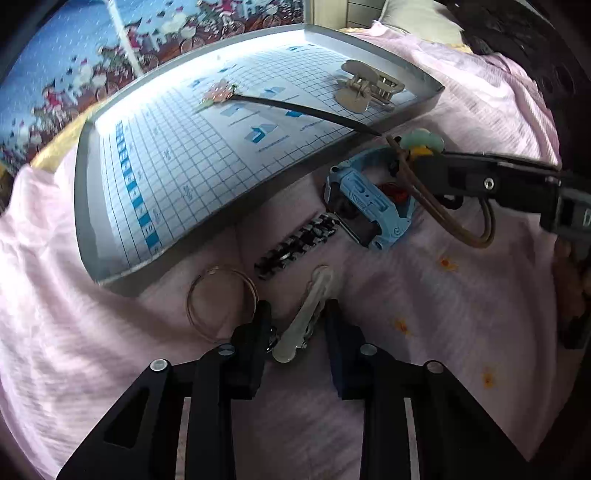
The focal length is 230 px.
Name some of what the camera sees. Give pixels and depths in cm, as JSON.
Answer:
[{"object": "pale hair clip", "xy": [306, 313], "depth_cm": 11.0}]

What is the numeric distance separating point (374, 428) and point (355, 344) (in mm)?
39

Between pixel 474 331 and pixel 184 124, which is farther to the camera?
pixel 184 124

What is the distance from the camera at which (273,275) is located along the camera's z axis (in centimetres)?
12.4

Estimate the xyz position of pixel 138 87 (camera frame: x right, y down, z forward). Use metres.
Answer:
(-0.198, -0.200, 0.174)

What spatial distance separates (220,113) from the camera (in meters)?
0.171

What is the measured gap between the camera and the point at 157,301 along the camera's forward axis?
0.117m

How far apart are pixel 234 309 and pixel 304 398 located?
0.060 meters

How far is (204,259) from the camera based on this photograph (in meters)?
0.127

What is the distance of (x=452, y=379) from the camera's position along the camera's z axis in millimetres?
54

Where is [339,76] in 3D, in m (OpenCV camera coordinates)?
(0.047, -0.192, 0.197)

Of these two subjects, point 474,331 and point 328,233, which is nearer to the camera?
point 474,331

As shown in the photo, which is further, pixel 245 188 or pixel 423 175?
pixel 245 188

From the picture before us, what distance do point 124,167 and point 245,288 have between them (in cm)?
16.2

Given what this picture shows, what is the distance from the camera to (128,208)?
0.456 ft

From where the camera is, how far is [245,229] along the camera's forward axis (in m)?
0.134

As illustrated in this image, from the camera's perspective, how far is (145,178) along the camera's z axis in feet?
0.483

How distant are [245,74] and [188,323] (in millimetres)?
258
